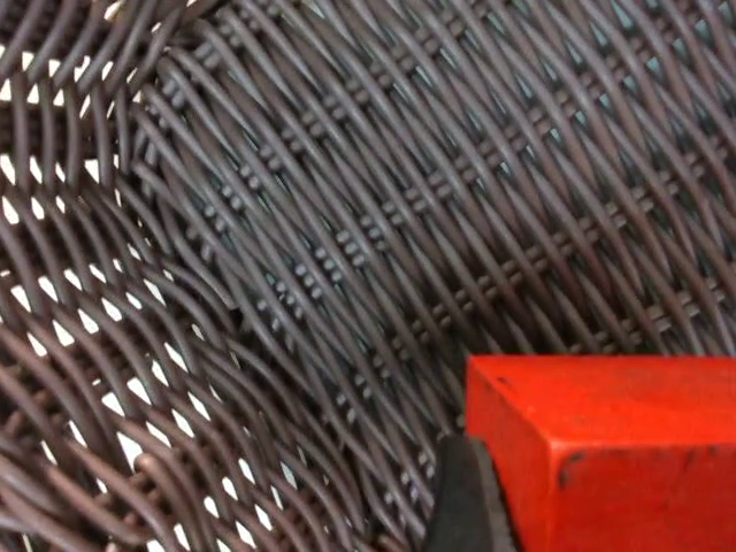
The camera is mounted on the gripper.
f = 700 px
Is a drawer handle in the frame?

no

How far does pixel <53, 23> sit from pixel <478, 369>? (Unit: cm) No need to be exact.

Looks like 10 centimeters.

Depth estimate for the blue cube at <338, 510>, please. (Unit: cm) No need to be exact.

I don't see the blue cube anywhere in the frame.

